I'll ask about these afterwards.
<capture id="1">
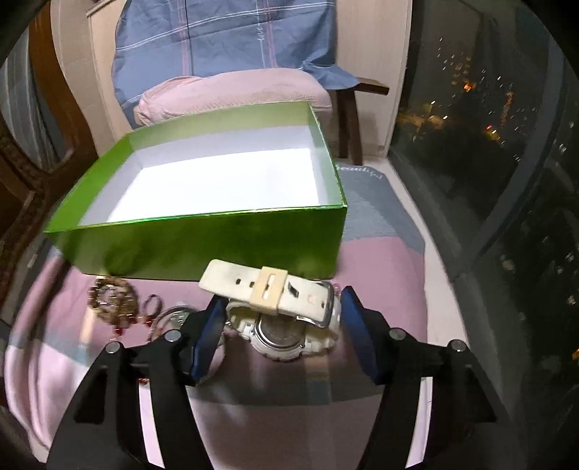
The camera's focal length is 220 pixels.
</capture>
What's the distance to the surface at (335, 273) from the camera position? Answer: 16.7 centimeters
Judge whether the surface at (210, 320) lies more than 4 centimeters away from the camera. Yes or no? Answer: yes
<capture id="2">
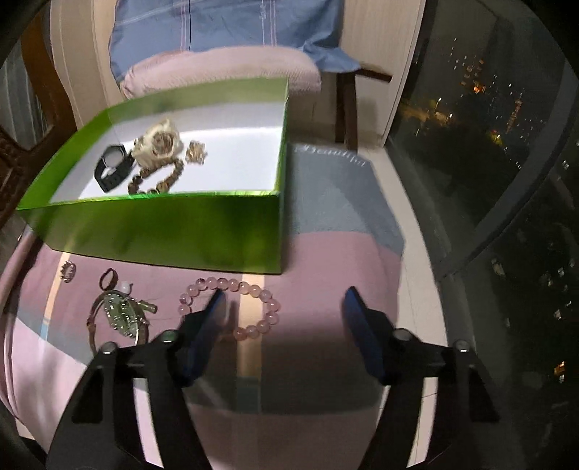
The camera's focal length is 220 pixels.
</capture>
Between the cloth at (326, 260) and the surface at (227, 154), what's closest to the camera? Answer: the cloth at (326, 260)
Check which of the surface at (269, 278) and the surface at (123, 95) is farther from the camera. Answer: the surface at (123, 95)
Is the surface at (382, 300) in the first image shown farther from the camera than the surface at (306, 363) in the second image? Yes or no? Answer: yes
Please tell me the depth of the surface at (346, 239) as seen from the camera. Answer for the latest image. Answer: 16.1 centimeters
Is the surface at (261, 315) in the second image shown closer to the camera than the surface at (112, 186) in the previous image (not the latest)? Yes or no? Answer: yes
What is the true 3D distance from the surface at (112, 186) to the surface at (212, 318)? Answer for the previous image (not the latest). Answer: 26.7 centimeters
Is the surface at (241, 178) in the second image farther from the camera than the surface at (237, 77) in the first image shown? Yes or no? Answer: no
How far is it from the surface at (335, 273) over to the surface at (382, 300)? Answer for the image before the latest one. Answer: 4.2 centimeters
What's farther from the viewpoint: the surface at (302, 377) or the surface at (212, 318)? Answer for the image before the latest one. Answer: the surface at (302, 377)
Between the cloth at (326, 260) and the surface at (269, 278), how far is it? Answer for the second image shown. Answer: 4.1 centimeters
